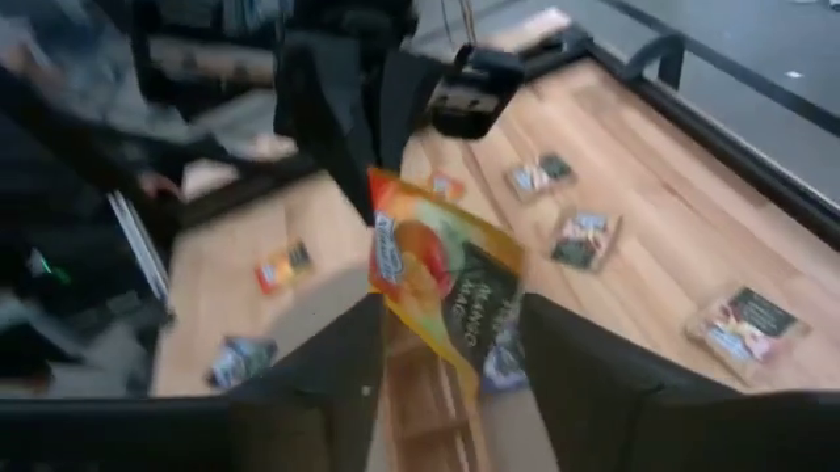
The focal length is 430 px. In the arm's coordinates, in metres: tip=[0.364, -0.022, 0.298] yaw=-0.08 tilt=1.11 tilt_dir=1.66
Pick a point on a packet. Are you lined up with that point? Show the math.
Packet: pixel (440, 289)
Going straight down, the gripper lands at: (477, 352)
Gap right in the picture: about -0.009 m
Gap up in the picture: about 0.019 m
Picture right, in the arm's axes = (cos(yaw), sin(yaw)) = (cos(-0.08), sin(-0.08)) = (0.997, -0.080)
Picture up, in the arm's axes = (-sin(yaw), cos(yaw)) = (0.080, 0.997)
Move = gap right * picture right + gap up * picture up = -0.009 * (0.997, -0.080) + 0.019 * (0.080, 0.997) = (-0.007, 0.020) m
Target = tip + move = (0.364, -0.022) + (-0.007, 0.020) = (0.357, -0.002) m
Length of the move = sqrt((-0.007)^2 + 0.020^2) = 0.021 m
Lined up (within 0.02 m)? 0.021 >= 0.02, so no
